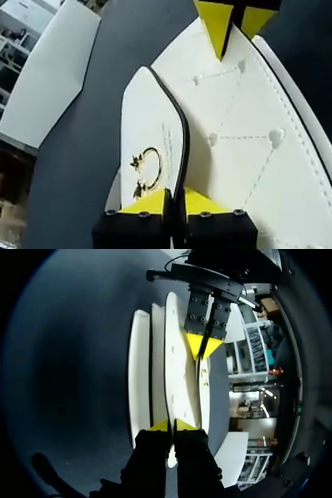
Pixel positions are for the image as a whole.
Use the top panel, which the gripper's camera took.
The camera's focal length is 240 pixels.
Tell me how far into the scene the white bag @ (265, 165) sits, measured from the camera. 0.098 m
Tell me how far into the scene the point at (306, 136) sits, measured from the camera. 0.084 m
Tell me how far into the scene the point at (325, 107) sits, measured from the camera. 0.128 m
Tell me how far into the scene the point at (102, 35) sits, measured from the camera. 0.627 m
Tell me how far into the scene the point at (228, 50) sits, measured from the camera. 0.138 m
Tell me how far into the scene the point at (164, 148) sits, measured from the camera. 0.142 m
